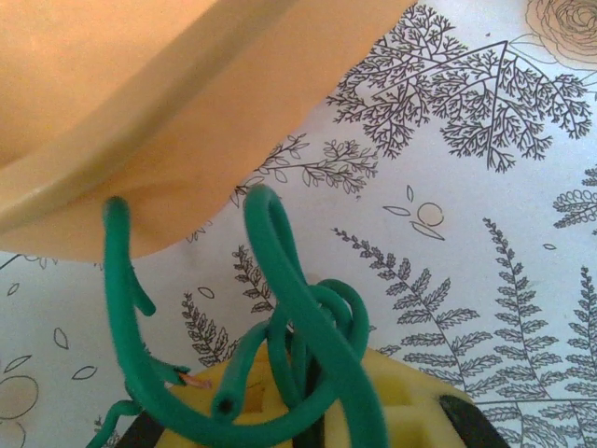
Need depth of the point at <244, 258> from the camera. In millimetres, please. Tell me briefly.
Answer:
The point at <244, 258> has a depth from the camera of 105 mm.
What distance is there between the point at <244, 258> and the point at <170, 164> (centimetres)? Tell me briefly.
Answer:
The point at <244, 258> and the point at <170, 164> sit about 5 cm from each other.
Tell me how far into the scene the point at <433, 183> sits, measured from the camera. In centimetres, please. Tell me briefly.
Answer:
The point at <433, 183> has a depth from the camera of 11 cm.
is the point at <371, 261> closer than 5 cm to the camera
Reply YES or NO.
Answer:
NO
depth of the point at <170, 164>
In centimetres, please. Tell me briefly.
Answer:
From the lens, the point at <170, 164> is about 6 cm away.
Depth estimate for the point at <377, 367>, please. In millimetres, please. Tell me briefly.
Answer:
The z-distance from the camera to the point at <377, 367> is 74 mm.
